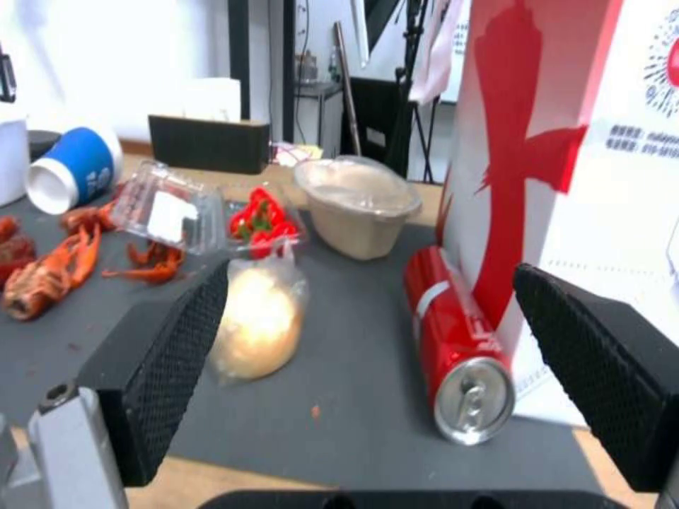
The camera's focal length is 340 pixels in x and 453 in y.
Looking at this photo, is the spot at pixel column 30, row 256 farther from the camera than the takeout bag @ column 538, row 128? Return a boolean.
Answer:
True
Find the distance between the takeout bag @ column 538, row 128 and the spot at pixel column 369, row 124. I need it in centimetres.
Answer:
Roughly 258.4 centimetres.
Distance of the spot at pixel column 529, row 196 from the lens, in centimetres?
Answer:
Roughly 23.3 centimetres.
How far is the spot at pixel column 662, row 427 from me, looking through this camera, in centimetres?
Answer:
Roughly 6.9 centimetres.
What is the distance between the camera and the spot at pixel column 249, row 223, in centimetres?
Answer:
Roughly 45.4 centimetres.
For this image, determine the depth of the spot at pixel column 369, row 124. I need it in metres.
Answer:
Roughly 2.711 metres.
